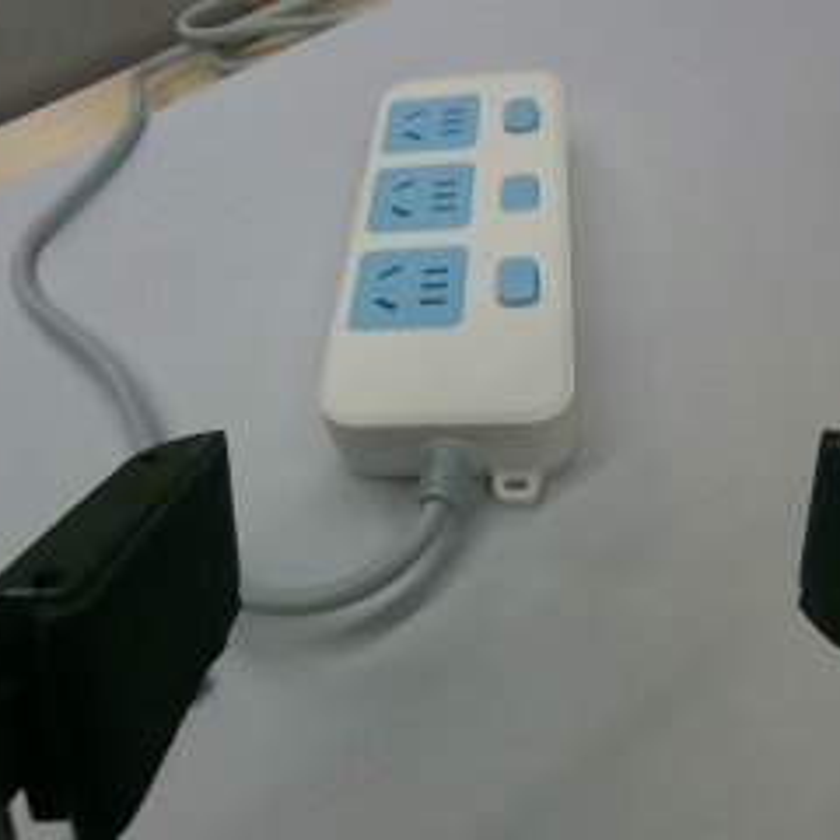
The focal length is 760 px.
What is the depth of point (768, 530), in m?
0.205
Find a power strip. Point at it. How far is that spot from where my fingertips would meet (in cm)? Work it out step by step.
Where the fingertips would meet: pixel (526, 471), depth ≈ 11.4 cm
Power strip: pixel (449, 271), depth ≈ 23.3 cm
Ahead = object depth - fingertip depth = 23.3 - 11.4 = 11.9 cm
Right of the fingertips ≈ -1.3 cm
Down from the fingertips ≈ -5.3 cm
Straight-line distance = sqrt(ahead^2 + right^2 + down^2) = sqrt(11.9^2 + (-1.3)^2 + (-5.3)^2) = 13.1 cm
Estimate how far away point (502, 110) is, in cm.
27.7
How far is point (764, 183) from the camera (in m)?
0.285
